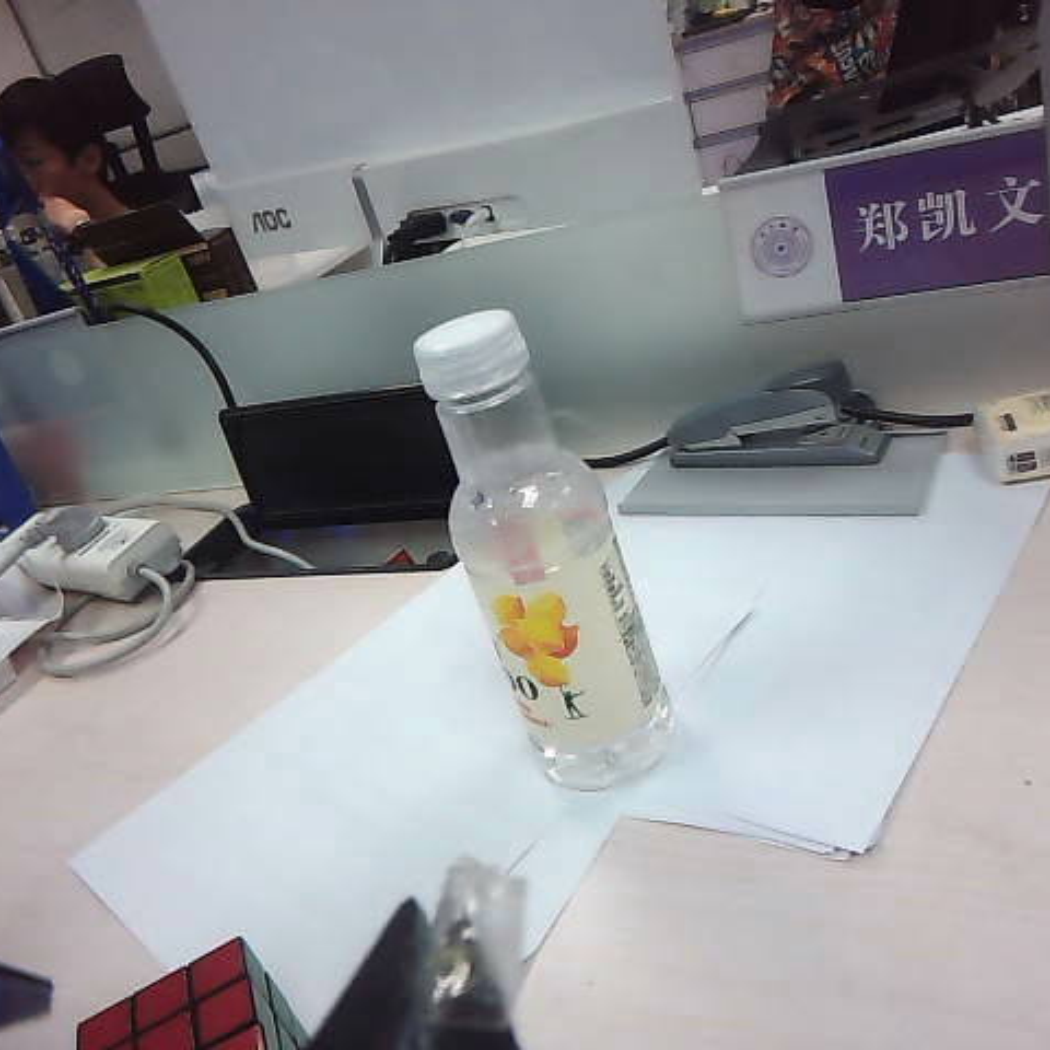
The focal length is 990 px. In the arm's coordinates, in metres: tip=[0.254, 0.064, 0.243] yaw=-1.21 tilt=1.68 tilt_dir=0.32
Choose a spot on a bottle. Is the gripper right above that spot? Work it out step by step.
Bottle: at (532, 523)
Spot straight below the gripper: below the picture
Error right in the picture ≈ -0.016 m
Error up in the picture ≈ 0.267 m
Picture right, in the arm's axes = (cos(yaw), sin(yaw)) = (cos(-1.21), sin(-1.21)) = (0.353, -0.936)
Picture up, in the arm's axes = (-sin(yaw), cos(yaw)) = (0.936, 0.353)
Move = error right * picture right + error up * picture up = -0.016 * (0.353, -0.936) + 0.267 * (0.936, 0.353) = (0.244, 0.109) m
Target = tip + move = (0.254, 0.064) + (0.244, 0.109) = (0.498, 0.173) m
Length of the move = sqrt(0.244^2 + 0.109^2) = 0.267 m
Lined up (within 0.02 m)? 0.267 >= 0.02, so no
